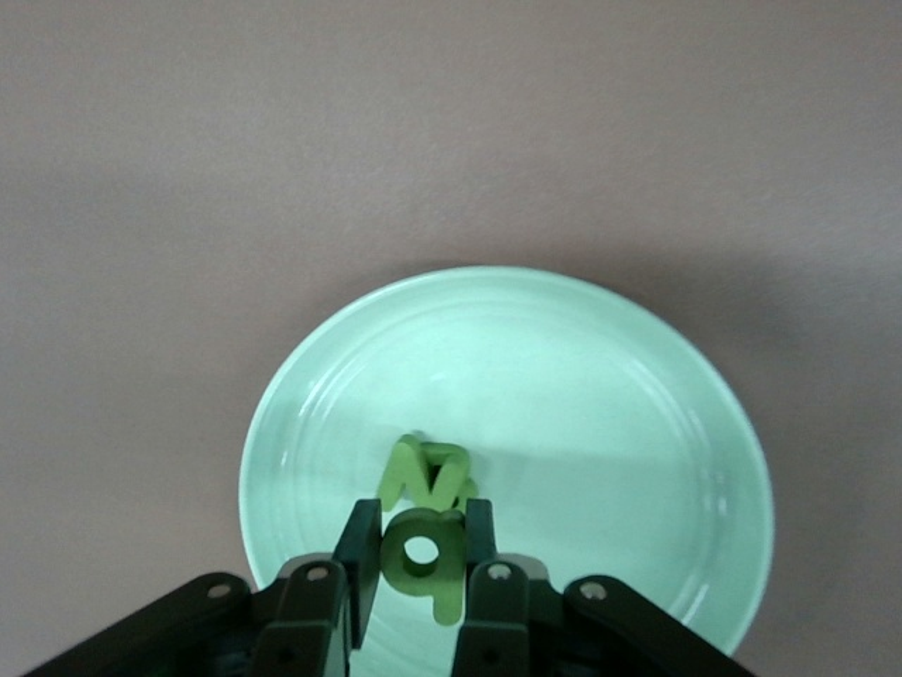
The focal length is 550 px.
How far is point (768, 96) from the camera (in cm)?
18.8
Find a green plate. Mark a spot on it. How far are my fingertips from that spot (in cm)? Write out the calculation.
Where the fingertips would meet: pixel (421, 551), depth ≈ 16.4 cm
Green plate: pixel (618, 459), depth ≈ 21.6 cm
Forward = object depth − fingertip depth = 21.6 − 16.4 = 5.2 cm
Right of the fingertips ≈ 7.5 cm
Down from the fingertips ≈ -1.7 cm
Distance = √(forward² + right² + down²) = √(5.2² + 7.5² + (-1.7)²) = 9.3 cm
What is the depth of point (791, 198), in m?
0.193
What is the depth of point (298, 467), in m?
0.228
